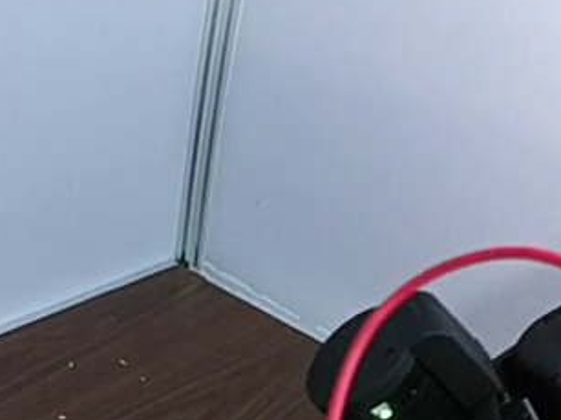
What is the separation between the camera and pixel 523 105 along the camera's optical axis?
61.7cm

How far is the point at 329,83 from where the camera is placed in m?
0.755

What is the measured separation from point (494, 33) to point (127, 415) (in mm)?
553

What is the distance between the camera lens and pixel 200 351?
0.703 metres

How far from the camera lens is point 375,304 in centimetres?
77.8

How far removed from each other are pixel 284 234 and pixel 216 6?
32.8cm

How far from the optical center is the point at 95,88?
70.6 cm

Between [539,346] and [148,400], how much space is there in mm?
439

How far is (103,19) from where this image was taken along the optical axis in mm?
677

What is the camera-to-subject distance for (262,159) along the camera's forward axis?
84.0 centimetres

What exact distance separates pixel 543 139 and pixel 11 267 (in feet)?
2.030

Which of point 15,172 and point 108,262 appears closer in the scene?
point 15,172

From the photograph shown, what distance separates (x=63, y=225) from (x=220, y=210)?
250 millimetres

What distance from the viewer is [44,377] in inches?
23.81

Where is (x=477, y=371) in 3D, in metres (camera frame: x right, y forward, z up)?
(0.084, 0.245, -0.068)

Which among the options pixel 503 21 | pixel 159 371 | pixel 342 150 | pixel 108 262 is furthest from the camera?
pixel 108 262

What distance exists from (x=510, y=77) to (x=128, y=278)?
1.821ft

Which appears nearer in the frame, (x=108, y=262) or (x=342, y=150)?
(x=342, y=150)

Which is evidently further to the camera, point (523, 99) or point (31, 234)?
point (31, 234)

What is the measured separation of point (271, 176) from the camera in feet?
2.745

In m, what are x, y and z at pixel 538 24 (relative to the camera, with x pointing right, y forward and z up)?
(0.269, 0.591, 0.199)

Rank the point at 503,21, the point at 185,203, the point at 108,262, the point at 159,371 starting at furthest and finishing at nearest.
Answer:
the point at 185,203, the point at 108,262, the point at 159,371, the point at 503,21

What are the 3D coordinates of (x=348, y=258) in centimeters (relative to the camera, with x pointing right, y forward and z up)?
(8.7, 78.7, -6.2)
